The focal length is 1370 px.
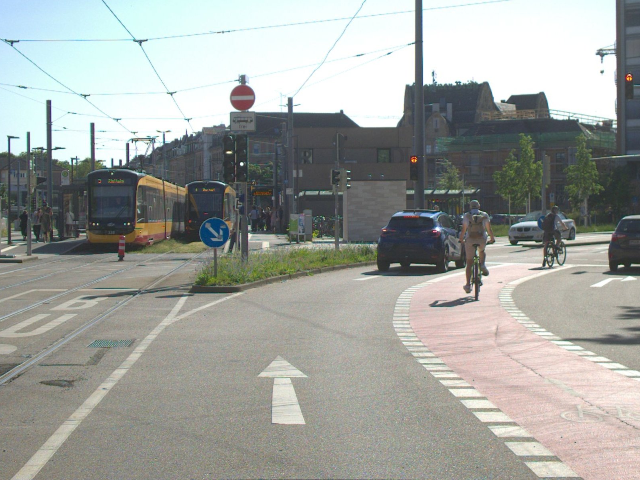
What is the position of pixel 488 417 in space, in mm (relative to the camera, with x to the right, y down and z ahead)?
(1289, 1349, 10530)

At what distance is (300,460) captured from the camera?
8564 millimetres

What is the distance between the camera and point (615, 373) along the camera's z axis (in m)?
13.7

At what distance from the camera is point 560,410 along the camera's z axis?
10982 millimetres

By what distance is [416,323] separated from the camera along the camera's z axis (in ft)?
65.7

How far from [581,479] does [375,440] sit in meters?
1.73

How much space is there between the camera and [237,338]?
17065mm

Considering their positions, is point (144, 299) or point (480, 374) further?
point (144, 299)

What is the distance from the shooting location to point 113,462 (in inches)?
339

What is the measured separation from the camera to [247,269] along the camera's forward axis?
27.8 m

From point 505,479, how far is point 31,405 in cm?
448

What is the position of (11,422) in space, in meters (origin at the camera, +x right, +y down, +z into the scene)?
(-2.27, 1.33, 10.07)

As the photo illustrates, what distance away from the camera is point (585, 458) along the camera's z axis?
880cm

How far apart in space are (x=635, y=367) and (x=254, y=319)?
7.38 meters

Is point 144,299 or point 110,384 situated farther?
point 144,299

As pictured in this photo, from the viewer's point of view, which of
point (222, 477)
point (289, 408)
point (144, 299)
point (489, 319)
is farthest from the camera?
point (144, 299)

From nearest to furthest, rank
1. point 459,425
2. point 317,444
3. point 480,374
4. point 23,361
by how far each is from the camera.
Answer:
point 317,444, point 459,425, point 480,374, point 23,361

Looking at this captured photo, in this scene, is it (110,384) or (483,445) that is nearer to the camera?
(483,445)

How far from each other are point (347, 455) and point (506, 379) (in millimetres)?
4456

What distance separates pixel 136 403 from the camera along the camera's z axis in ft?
36.4

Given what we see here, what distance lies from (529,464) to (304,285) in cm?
1996

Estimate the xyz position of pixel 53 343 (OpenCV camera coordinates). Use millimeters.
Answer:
(-3153, 1214, 16160)

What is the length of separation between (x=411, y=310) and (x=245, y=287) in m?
4.86
